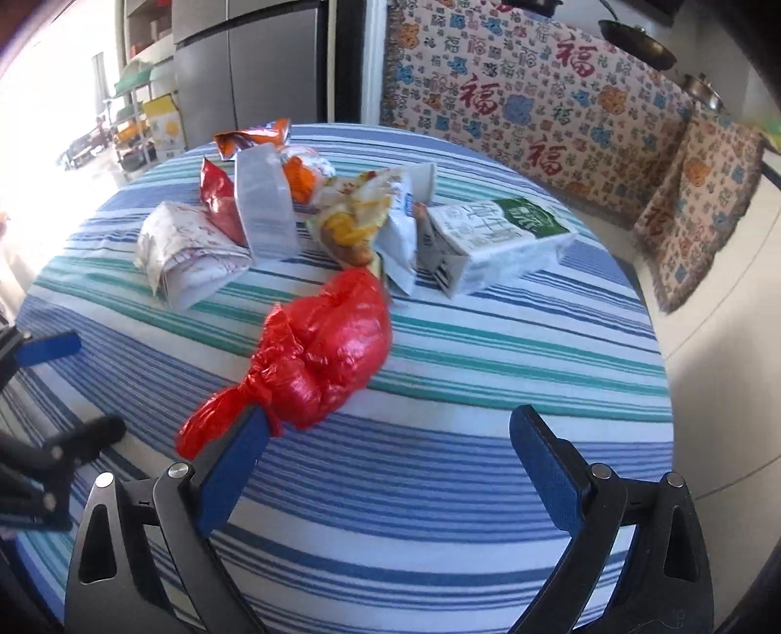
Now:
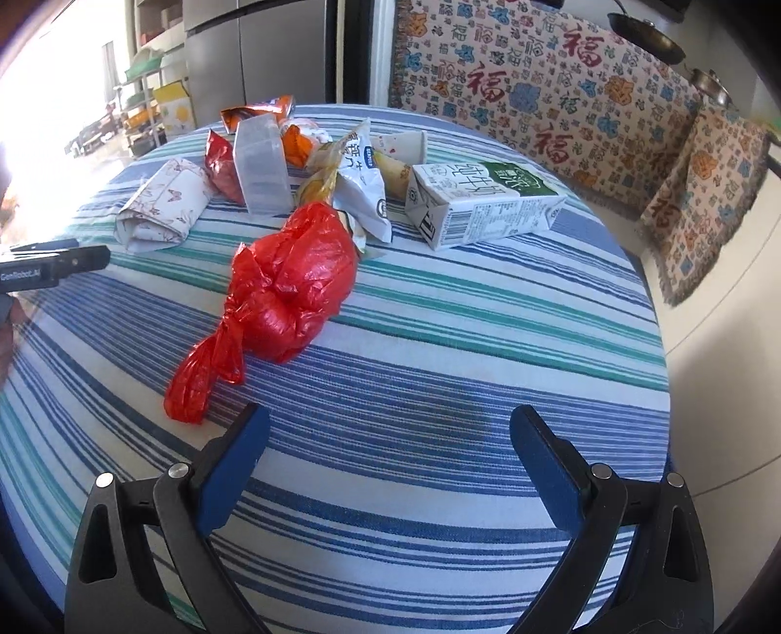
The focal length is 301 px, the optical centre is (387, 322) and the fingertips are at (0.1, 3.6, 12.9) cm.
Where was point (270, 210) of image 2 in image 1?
[275, 253]
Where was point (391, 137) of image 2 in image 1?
[398, 168]
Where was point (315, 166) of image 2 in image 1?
[322, 204]
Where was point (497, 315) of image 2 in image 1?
[517, 367]
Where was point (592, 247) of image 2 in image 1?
[599, 278]
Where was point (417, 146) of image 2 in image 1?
[426, 180]
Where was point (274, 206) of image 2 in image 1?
[279, 247]
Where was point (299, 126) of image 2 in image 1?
[300, 156]
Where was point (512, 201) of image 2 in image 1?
[528, 245]
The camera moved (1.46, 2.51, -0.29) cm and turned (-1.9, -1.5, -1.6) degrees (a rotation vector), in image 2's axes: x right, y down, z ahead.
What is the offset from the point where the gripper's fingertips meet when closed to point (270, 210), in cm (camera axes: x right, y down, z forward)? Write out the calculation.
Match in image 1: (275, 253)
Lens distortion: too large to triangulate
Depth ≈ 18.1 cm
Right of the camera ≈ -7.9 cm
Down from the camera ≈ -7.5 cm
From the fingertips = (right, down, depth) - fingertips = (-7.9, -7.5, 18.1) - (0.1, 3.6, 12.9) = (-8.0, -11.1, 5.2) cm
Would closing now pinch that exact spot? no
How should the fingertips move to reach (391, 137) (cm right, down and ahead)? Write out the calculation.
Match in image 1: (398, 168)
Lens distortion: too large to triangulate
Depth ≈ 20.1 cm
Right of the camera ≈ 0.3 cm
Down from the camera ≈ -14.2 cm
From the fingertips = (right, down, depth) - fingertips = (0.3, -14.2, 20.1) - (0.1, 3.6, 12.9) = (0.2, -17.8, 7.2) cm
Would closing now pinch that exact spot? no
